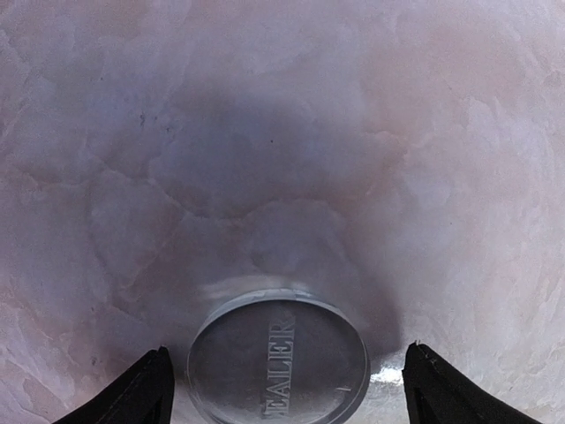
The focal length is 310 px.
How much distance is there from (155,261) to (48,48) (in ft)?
0.303

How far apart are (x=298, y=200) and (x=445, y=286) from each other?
0.062 metres

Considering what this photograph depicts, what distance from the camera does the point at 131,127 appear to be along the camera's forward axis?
88mm

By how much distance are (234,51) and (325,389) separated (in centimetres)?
11.8

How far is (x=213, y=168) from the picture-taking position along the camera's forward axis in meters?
0.091

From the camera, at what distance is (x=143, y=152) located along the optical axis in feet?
0.293

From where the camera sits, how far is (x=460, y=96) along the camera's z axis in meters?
0.095

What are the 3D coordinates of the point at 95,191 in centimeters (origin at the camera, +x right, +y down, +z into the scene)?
(-6.1, -0.7, 8.9)

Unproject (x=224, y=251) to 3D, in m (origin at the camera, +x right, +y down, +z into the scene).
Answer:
(-0.018, 0.012, 0.094)

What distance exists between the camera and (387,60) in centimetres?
9.2

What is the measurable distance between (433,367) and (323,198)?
60 mm

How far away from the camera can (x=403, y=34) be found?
0.092m

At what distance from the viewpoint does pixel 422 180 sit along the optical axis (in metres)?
0.096

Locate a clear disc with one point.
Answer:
(279,353)

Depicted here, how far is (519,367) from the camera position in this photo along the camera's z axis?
108mm
